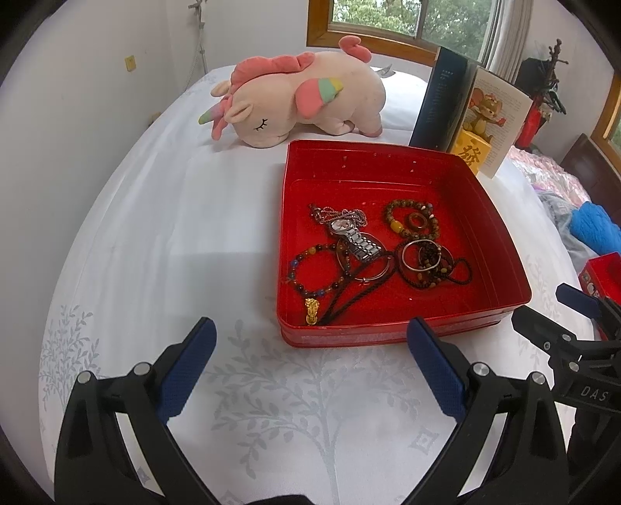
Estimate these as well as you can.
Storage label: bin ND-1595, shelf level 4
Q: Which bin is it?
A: The bin is ND-1595.
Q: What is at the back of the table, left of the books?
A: It is a pink plush unicorn toy lying down.
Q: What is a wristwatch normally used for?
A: It is worn on the wrist to tell the time.
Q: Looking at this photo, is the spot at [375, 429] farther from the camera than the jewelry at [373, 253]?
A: No
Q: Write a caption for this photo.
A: A robot's grippers reach toward a table covered with a white patterned cloth, near a window.
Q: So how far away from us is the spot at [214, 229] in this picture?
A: 27.5 centimeters
